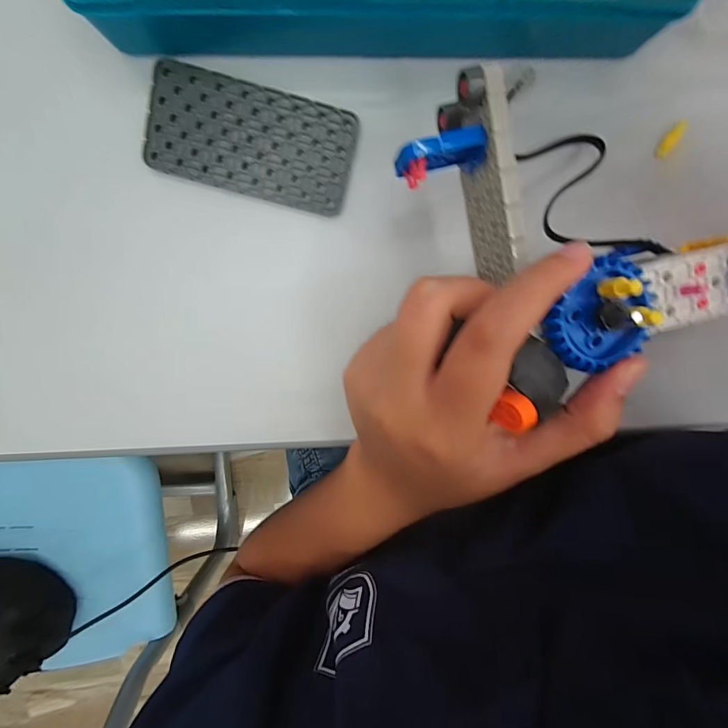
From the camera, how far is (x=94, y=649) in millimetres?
599

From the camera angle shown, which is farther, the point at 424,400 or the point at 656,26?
the point at 656,26

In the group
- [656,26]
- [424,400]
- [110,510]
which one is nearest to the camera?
[424,400]

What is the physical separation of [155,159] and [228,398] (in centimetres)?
28.8

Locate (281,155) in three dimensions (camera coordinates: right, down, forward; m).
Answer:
(-0.041, -0.105, 0.194)

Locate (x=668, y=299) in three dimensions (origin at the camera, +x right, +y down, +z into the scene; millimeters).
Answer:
(114, -24, 144)

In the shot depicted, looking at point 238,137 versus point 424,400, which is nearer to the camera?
point 424,400

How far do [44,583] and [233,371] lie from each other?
1.412 feet

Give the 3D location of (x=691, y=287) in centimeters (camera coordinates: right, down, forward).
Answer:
(12.2, -2.9, 14.4)

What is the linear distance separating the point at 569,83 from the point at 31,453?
392 millimetres

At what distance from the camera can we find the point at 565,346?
13.4cm

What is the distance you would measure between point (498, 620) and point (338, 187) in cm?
22.4

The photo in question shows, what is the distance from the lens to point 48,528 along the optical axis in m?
0.54

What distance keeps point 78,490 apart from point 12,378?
0.34m

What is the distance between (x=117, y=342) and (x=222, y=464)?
1.958 feet

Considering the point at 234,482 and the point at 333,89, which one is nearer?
the point at 333,89

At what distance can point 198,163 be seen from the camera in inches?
7.63

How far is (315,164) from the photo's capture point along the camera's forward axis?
0.641ft

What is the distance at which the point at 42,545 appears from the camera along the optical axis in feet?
1.79

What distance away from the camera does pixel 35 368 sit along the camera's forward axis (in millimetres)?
272

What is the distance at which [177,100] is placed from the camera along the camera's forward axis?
7.35 inches

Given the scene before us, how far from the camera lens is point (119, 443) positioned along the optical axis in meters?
0.34

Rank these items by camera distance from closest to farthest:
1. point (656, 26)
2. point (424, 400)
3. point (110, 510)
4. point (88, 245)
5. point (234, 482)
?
point (424, 400) → point (656, 26) → point (88, 245) → point (110, 510) → point (234, 482)
